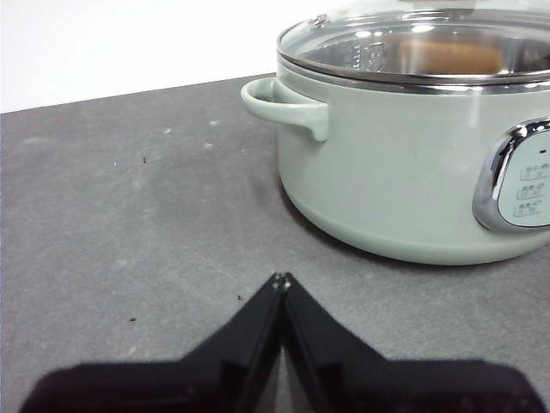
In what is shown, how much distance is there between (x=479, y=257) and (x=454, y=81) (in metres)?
0.120

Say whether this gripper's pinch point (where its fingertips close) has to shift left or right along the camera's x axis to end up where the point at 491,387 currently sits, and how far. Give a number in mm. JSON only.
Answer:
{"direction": "right", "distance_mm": 28}

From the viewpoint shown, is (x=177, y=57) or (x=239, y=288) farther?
(x=177, y=57)

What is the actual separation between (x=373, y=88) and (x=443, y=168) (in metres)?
0.059

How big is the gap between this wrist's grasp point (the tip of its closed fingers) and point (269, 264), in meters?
0.170

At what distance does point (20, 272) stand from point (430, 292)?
315 millimetres

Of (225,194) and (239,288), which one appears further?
(225,194)

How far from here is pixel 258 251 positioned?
0.315m

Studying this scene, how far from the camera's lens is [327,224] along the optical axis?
287mm

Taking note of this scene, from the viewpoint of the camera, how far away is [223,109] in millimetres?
587

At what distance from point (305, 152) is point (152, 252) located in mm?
154

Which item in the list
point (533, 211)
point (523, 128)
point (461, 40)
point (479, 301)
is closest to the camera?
point (523, 128)

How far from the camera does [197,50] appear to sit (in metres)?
0.688

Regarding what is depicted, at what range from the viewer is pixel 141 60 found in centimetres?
67.2

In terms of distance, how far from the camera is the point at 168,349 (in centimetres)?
24.5

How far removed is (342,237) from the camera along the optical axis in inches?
11.24

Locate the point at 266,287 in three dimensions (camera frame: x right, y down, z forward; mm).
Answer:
(-4, 24, 118)

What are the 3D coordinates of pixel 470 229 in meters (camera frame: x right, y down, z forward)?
(0.114, 0.013, 0.237)

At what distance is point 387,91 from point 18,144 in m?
0.521

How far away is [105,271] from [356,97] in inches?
9.05

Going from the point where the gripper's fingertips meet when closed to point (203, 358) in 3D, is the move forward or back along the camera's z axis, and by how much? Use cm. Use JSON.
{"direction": "back", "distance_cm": 5.4}

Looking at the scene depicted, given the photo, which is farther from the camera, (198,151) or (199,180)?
(198,151)

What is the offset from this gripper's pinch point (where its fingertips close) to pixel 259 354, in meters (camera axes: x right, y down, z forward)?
(-0.005, 0.006, -0.046)

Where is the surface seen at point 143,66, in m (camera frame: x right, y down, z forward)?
(-0.238, -0.243, 0.679)

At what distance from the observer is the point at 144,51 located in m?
0.665

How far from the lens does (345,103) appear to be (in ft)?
0.747

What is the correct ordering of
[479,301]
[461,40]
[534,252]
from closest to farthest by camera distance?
[479,301] → [534,252] → [461,40]
